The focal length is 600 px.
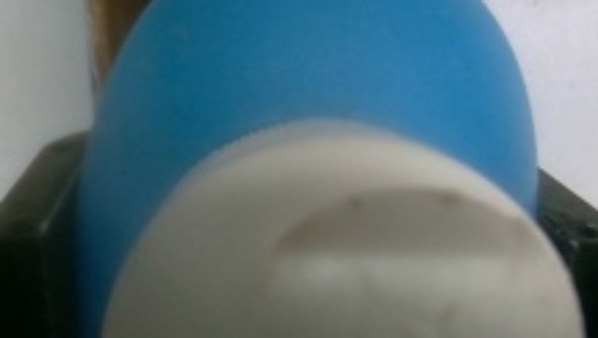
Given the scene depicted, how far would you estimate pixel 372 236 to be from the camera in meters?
0.060

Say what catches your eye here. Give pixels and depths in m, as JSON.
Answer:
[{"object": "white cap", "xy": [339, 306], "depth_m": 0.059}]

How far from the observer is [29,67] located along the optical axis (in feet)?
1.129

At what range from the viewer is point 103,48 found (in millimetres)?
189

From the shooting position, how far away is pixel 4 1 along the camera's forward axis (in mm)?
336

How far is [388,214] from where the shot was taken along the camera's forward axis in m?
0.061

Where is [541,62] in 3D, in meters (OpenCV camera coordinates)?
(0.139, -0.063, 0.371)

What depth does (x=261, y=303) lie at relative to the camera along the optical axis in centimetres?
5.8

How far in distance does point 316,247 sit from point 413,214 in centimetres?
1.0

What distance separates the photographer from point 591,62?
0.374m

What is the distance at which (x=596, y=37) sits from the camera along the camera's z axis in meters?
0.372

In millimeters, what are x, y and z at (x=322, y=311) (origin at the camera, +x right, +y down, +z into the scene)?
(2, 14, 59)
